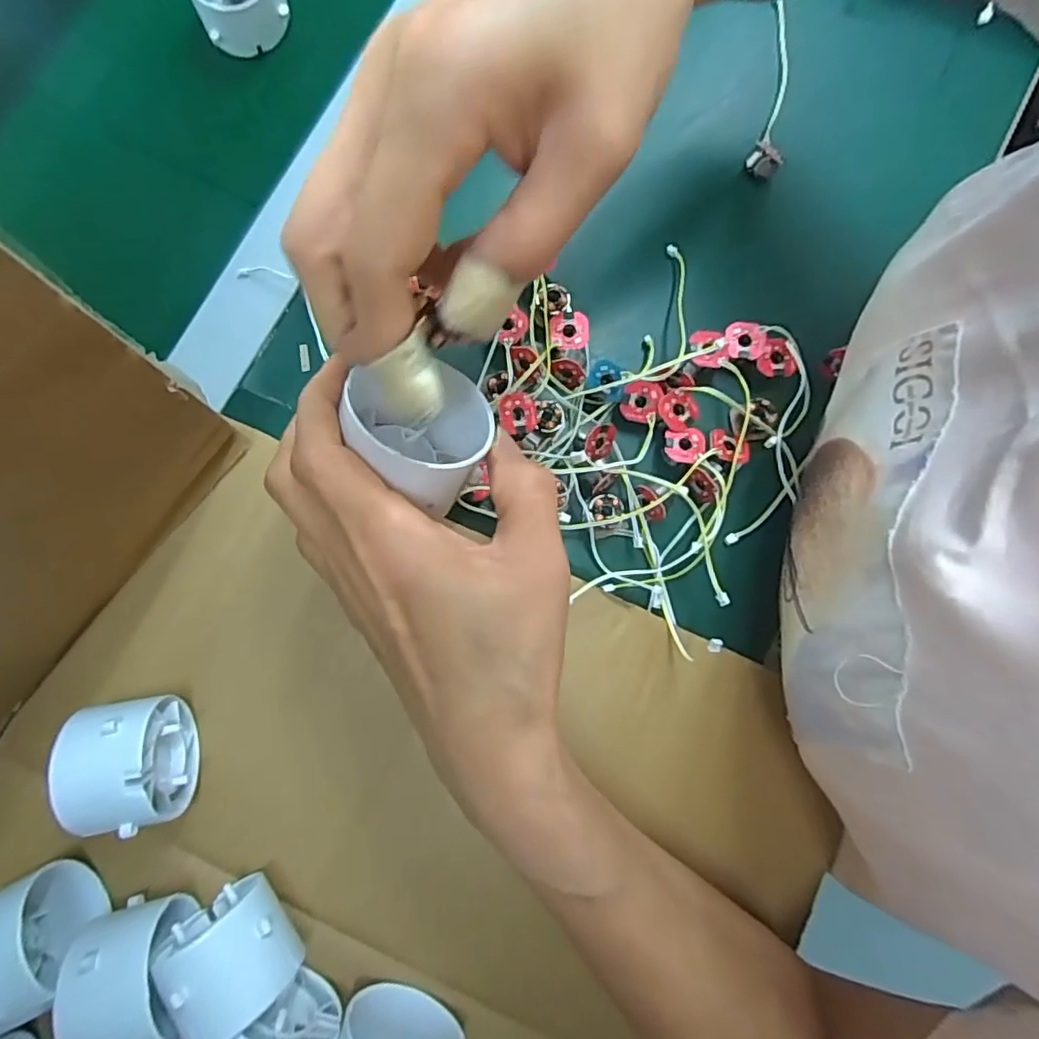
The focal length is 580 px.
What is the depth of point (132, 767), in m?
0.222
